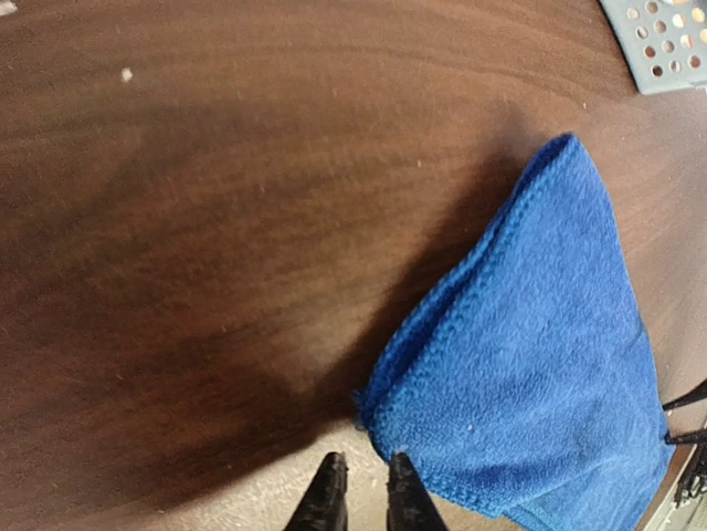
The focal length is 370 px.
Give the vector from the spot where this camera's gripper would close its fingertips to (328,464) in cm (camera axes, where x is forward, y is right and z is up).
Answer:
(-0.9, -1.0, 0.7)

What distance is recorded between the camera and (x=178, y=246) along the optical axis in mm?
87

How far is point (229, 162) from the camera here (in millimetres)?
91

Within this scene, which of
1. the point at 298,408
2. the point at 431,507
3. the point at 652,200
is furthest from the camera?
the point at 652,200

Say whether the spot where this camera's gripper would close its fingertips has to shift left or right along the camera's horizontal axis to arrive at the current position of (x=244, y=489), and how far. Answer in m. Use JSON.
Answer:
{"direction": "left", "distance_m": 0.037}

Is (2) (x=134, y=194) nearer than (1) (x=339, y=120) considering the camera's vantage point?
Yes

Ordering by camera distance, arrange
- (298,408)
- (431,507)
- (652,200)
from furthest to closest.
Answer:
(652,200) > (298,408) > (431,507)

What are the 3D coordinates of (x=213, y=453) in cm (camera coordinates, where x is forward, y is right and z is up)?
(9.2, -4.2, -5.0)

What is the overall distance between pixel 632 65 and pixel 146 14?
0.30 metres

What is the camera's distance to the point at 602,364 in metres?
0.16

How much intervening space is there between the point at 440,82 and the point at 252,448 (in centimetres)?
13.6

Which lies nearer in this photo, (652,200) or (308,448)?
(308,448)

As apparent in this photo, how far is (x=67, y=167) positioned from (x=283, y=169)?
6.0cm

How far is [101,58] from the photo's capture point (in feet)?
0.24

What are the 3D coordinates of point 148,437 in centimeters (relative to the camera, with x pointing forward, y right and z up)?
(8.3, -5.8, -4.4)

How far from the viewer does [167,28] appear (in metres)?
0.08

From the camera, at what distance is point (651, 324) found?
8.38 inches

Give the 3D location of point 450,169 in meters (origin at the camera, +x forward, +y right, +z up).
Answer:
(0.123, 0.030, 0.037)

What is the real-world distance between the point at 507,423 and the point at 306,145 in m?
0.12

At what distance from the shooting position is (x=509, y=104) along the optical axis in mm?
137

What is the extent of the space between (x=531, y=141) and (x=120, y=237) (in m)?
0.16

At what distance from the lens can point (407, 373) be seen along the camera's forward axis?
107 mm

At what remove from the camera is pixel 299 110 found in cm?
9.9

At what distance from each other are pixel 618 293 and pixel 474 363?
0.10 m

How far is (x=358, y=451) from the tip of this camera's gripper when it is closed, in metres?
0.02

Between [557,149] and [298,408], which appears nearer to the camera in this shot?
[298,408]

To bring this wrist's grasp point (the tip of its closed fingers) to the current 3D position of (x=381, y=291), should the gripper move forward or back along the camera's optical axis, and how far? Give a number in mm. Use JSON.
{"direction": "forward", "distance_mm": 20}
